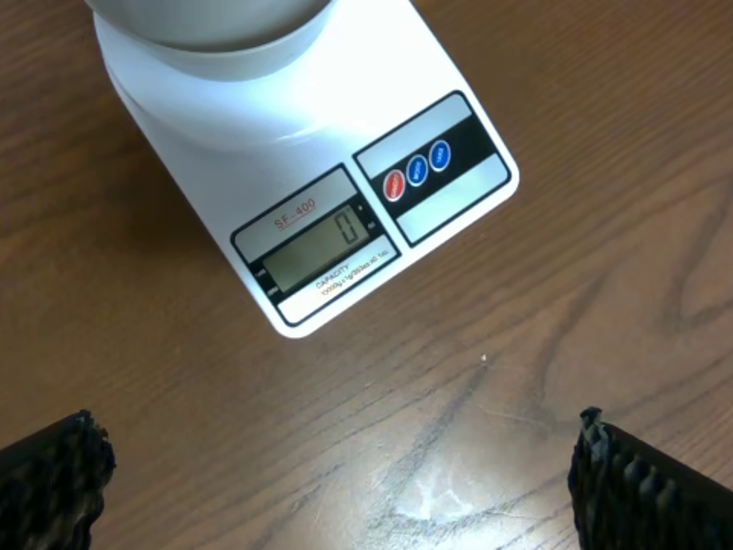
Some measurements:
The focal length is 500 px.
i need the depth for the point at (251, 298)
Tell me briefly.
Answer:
25.7 centimeters from the camera.
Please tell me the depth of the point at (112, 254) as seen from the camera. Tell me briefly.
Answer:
25.1 centimeters from the camera.
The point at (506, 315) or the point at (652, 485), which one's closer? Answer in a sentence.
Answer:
I'd say the point at (652, 485).
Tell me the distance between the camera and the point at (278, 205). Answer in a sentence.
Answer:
The camera is 24.2 centimeters from the point at (278, 205).
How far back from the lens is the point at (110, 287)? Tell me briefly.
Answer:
Roughly 24.9 centimeters from the viewpoint.
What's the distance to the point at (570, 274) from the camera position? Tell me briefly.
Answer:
Depth: 27.9 centimeters.
